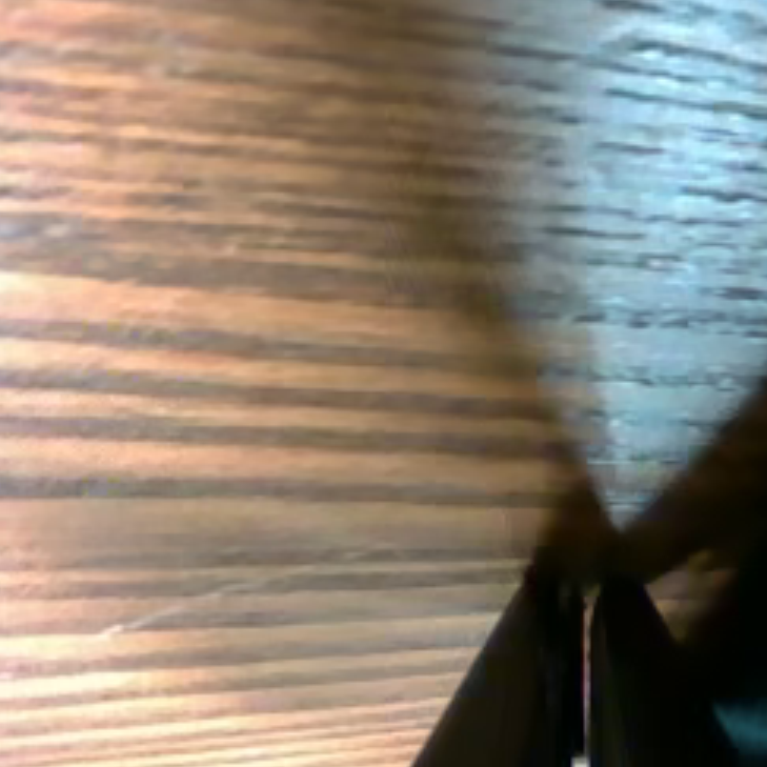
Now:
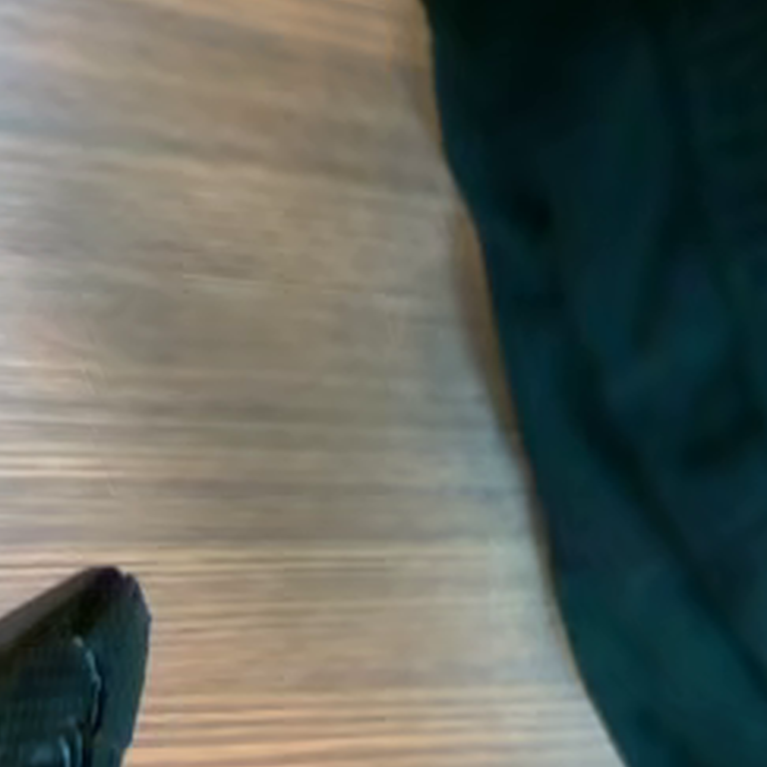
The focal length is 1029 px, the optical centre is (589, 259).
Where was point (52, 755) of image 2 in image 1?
on the gripper
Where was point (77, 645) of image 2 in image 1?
on the gripper
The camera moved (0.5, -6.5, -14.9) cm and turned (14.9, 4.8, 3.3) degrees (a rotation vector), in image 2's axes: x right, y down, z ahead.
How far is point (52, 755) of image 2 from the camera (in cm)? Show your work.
Same point in image 1: it moves with the camera, so can't triangulate
Estimated depth ~ 8.1 cm
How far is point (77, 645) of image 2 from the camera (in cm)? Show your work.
Same point in image 1: it moves with the camera, so can't triangulate
Estimated depth ~ 8.3 cm
